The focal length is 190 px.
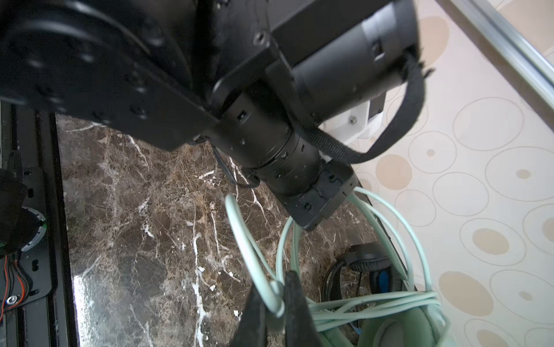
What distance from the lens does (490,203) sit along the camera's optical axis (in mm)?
433

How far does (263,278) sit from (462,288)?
2.282ft

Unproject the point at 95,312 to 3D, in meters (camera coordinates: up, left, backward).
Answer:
(-0.203, 0.278, -0.298)

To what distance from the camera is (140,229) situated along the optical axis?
1.189ft

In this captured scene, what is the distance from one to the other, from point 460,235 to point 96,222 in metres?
0.799

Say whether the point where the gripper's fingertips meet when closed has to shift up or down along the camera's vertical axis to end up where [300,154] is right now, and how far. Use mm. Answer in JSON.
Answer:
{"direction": "up", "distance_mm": 62}

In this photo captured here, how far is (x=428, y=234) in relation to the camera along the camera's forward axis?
54.8cm

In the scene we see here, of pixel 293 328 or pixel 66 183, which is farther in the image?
pixel 66 183

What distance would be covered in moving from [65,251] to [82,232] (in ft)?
0.100

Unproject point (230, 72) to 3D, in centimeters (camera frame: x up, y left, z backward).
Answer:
(4.1, 2.1, -8.7)

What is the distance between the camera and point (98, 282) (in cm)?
31.2

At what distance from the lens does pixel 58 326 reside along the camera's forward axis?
0.911 feet

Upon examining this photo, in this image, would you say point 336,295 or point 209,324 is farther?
point 336,295

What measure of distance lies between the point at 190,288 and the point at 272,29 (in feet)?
1.336

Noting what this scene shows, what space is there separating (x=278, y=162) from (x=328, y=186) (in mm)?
56

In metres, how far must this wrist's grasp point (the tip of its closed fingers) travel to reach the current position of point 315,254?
0.427

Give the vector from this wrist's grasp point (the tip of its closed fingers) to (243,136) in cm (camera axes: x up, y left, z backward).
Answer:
(7.0, 1.9, -2.4)

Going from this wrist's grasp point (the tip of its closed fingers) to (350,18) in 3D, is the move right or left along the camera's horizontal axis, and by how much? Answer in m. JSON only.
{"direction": "right", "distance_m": 0.032}

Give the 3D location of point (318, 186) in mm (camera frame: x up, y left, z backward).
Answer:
(-13, -38, -174)

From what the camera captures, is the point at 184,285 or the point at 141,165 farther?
the point at 141,165

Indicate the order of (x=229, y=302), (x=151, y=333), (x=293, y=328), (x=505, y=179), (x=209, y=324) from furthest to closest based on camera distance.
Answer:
1. (x=505, y=179)
2. (x=229, y=302)
3. (x=209, y=324)
4. (x=151, y=333)
5. (x=293, y=328)

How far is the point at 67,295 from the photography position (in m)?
0.293

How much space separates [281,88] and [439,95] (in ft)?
1.824

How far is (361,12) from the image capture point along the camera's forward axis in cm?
8.0

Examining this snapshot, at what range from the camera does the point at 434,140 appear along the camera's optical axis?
1.622ft

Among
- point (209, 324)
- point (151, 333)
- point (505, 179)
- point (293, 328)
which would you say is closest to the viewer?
point (293, 328)

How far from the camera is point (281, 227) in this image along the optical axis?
477 mm
